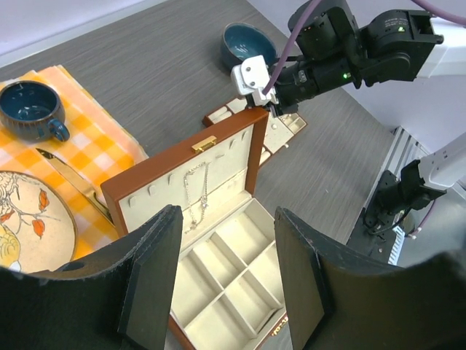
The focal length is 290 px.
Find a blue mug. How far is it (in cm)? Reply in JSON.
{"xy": [31, 107], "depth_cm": 46.9}
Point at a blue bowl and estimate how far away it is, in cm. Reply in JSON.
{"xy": [243, 41], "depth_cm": 71.1}
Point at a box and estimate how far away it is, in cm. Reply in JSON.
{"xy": [228, 302], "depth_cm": 45.5}
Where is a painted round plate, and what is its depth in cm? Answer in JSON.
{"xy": [38, 225], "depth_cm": 40.4}
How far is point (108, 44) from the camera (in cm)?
59.2
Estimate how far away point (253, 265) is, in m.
0.49
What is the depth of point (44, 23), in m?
0.53
